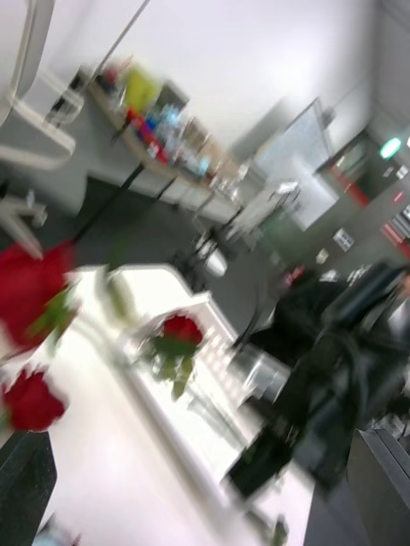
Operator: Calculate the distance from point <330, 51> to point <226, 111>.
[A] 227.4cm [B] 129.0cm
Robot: B
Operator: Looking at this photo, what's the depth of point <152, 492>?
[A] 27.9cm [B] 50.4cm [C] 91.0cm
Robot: B
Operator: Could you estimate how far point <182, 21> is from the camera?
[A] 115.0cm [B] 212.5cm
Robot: B
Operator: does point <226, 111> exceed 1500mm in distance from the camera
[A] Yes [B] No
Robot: A
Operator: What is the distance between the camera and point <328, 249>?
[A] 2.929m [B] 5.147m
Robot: B
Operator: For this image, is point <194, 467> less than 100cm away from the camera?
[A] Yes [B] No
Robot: A
